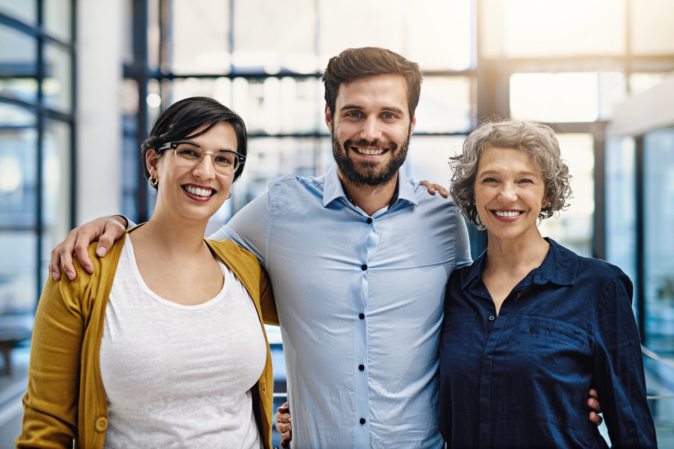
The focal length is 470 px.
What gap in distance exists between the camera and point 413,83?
170 cm

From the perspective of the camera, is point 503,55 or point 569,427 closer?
point 569,427

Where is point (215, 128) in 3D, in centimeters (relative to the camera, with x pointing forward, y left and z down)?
(130, 34, -27)

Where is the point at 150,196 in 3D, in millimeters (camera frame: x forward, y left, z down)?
(5809, 2297, -346)

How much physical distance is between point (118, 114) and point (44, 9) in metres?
1.32

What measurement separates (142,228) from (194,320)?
0.32 meters

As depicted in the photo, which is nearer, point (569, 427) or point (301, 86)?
point (569, 427)

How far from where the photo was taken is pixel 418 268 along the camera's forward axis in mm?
1623

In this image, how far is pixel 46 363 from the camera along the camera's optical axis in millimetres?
1109

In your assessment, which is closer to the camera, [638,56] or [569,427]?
[569,427]

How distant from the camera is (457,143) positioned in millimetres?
5270

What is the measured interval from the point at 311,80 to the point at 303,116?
45cm

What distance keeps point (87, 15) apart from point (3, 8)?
147 centimetres

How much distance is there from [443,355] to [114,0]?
19.9 feet

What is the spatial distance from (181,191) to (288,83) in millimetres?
4491

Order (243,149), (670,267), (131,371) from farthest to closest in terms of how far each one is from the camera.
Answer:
(670,267)
(243,149)
(131,371)

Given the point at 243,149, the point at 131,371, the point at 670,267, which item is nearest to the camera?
the point at 131,371

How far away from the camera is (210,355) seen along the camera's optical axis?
1204 mm

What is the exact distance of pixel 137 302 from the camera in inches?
46.7

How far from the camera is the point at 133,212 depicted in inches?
231

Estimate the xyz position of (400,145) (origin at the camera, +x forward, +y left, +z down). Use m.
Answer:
(1.62, -0.22, -0.27)

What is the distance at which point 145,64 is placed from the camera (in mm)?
5684

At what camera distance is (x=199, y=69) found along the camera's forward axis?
5520 mm
